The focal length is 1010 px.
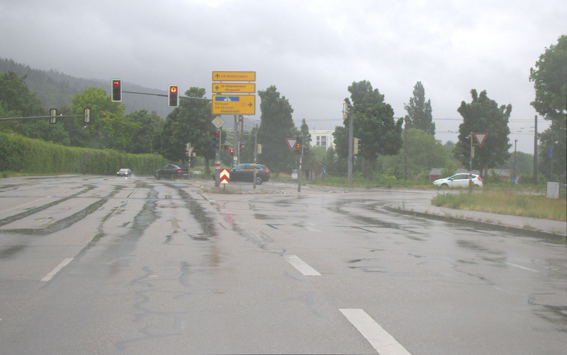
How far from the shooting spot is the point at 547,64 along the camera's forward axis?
54.9 meters

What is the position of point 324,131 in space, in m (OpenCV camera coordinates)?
(2.57, -2.52, 60.08)

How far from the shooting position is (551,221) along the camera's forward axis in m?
28.2

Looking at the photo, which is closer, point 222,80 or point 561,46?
point 561,46

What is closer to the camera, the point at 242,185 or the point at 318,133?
the point at 242,185

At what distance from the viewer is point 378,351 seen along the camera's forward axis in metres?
8.29

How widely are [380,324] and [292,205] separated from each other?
50.5 meters

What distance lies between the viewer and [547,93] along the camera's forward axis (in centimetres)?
5309

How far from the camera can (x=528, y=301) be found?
37.1 ft

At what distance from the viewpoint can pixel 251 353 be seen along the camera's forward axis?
320 inches

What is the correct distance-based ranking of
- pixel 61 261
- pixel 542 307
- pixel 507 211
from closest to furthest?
pixel 542 307, pixel 61 261, pixel 507 211

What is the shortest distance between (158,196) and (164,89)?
20.6ft

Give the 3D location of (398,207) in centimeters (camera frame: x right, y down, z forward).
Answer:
(460, 132, 3978)

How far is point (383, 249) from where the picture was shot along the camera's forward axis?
18537 mm

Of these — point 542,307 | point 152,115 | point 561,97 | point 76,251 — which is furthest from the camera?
point 152,115

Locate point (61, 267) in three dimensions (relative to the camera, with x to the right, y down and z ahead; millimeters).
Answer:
(-3125, 1316, 14342)

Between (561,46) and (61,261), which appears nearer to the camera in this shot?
(61,261)

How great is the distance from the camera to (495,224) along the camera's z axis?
27507mm

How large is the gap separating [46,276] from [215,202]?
46909 mm

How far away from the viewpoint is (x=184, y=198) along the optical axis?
60039mm

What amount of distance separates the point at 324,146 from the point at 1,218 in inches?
1408

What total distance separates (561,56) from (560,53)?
24.5 inches

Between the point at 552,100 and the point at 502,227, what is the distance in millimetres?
28200
